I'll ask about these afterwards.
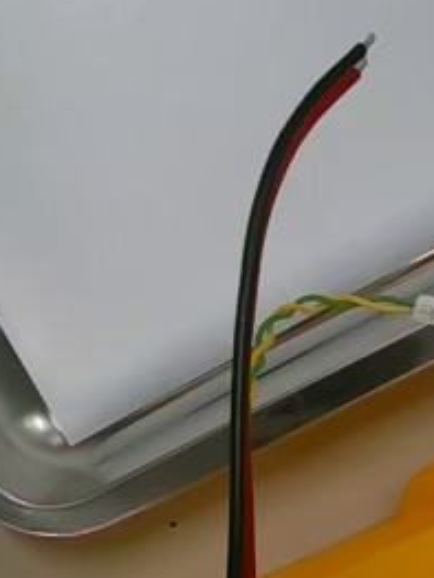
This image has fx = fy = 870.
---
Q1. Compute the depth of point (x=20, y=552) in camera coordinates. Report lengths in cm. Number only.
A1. 28.9

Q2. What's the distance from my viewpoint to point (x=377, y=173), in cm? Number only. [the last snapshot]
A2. 25.9

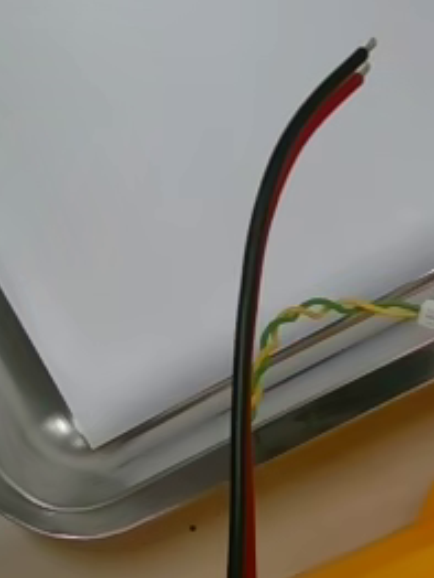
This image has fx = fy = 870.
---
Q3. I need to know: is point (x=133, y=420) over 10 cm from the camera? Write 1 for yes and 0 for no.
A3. 1

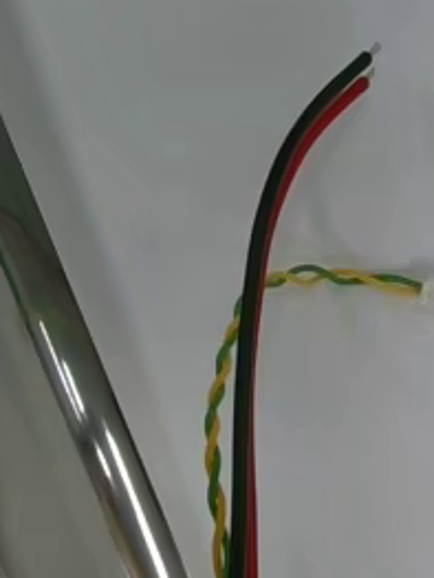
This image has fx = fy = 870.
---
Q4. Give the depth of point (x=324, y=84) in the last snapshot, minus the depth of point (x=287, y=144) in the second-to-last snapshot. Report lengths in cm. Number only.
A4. -12.6

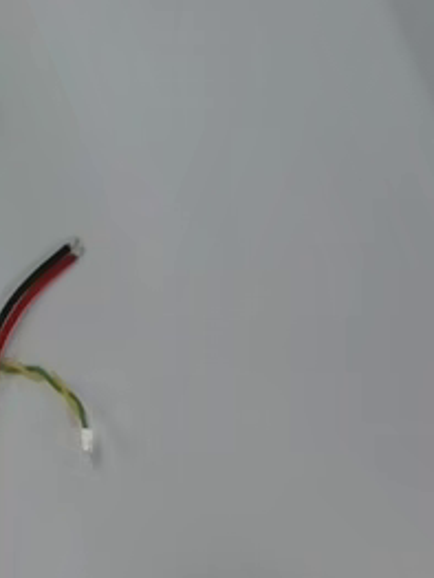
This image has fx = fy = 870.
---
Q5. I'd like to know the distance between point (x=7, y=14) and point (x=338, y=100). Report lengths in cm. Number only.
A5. 8.2

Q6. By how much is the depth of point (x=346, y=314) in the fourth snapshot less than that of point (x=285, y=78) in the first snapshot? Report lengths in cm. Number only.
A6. 3.9

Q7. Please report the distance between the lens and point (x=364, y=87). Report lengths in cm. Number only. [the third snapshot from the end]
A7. 25.8

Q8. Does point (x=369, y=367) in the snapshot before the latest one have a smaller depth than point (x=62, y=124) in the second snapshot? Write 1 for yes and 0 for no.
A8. 1

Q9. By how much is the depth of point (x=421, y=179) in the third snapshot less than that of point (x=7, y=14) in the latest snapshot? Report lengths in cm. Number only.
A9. 8.6

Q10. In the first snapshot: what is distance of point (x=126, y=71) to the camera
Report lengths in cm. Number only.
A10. 26.5

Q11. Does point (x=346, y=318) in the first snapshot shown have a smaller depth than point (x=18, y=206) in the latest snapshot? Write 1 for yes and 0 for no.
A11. 0

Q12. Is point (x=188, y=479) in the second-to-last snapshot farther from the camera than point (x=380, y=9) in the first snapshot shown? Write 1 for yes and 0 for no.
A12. 0

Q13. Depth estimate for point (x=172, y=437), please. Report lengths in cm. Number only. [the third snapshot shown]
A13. 15.4

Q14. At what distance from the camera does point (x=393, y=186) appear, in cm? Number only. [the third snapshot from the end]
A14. 25.9

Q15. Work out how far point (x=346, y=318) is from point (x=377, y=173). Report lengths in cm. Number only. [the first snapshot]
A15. 4.3

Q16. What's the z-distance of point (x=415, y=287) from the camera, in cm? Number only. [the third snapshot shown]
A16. 13.9

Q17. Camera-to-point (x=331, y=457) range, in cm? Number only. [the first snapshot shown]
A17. 27.3

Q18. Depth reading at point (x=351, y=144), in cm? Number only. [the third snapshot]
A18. 13.5

